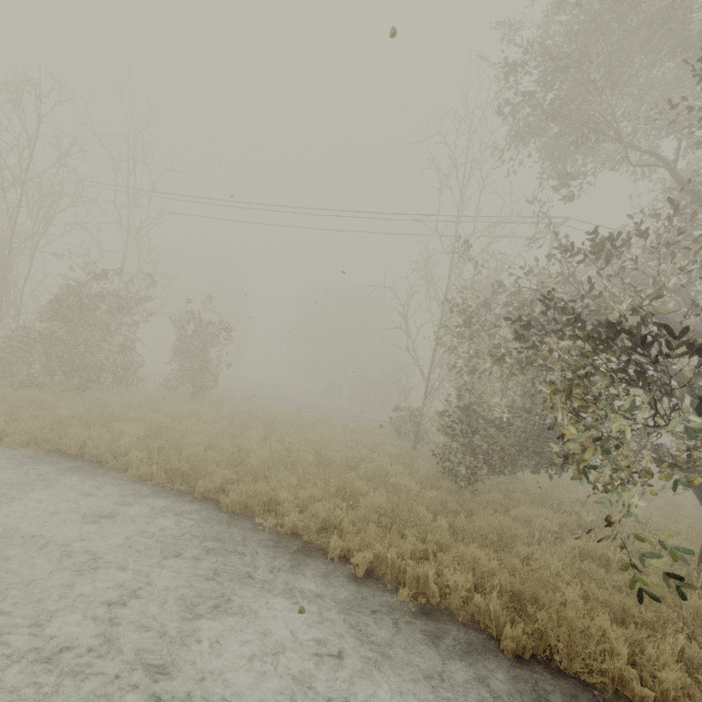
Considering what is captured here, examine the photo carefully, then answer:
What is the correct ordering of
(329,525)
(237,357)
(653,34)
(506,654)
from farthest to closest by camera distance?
(237,357) → (653,34) → (329,525) → (506,654)

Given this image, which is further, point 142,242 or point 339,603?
point 142,242

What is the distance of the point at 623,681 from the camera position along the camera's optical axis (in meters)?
4.27

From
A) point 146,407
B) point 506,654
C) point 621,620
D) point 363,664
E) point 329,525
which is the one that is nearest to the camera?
point 363,664

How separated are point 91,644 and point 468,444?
960 cm

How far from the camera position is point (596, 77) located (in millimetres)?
8508

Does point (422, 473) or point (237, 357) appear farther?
point (237, 357)

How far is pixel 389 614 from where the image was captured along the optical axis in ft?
16.3

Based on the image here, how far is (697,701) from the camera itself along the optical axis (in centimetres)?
402

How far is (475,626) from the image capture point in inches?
196

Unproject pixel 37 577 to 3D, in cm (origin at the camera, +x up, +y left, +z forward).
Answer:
(-303, 419, 470)

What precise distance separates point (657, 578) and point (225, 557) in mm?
8022

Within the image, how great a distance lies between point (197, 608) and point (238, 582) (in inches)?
26.7

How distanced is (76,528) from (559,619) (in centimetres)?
740

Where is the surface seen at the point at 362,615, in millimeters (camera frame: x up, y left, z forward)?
(-3688, -160, 4887)

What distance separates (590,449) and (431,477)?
722 cm

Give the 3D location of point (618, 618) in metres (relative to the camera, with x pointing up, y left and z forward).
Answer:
(-4.02, -4.02, 5.28)

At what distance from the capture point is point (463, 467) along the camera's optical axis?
10.5 metres

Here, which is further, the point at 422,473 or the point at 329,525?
the point at 422,473

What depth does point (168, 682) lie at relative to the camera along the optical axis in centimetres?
360

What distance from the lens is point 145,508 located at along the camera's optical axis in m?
6.79

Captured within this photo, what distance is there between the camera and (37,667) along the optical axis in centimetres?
356

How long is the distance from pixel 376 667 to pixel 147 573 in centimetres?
343
